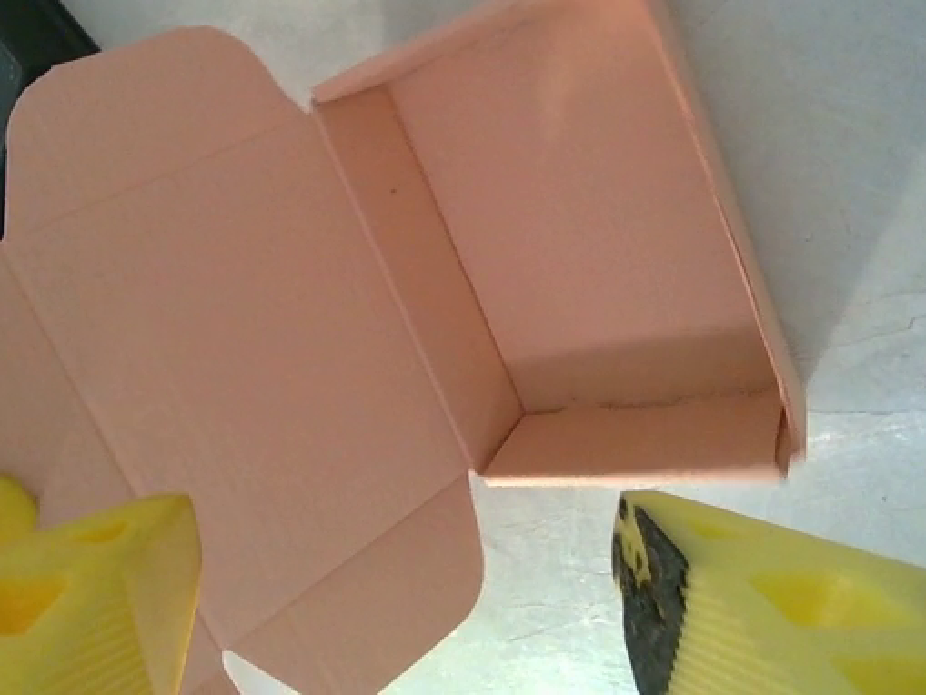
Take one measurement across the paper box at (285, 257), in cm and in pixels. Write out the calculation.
Physical span: about 21.6 cm
Endpoints: (204, 30), (425, 651)
Span in the image = sqrt((425 - 204)^2 + (651 - 30)^2) = 659 px
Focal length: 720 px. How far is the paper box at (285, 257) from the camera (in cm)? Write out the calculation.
Distance from the camera = focal length * physical span / span in the image = 720 * 21.6 / 659 = 23.6 cm
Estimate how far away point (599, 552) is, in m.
0.29
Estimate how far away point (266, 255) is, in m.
0.22
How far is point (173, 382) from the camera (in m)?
0.20
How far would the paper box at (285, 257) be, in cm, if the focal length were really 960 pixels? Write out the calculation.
Distance from the camera = focal length * physical span / span in the image = 960 * 21.6 / 659 = 31.5 cm
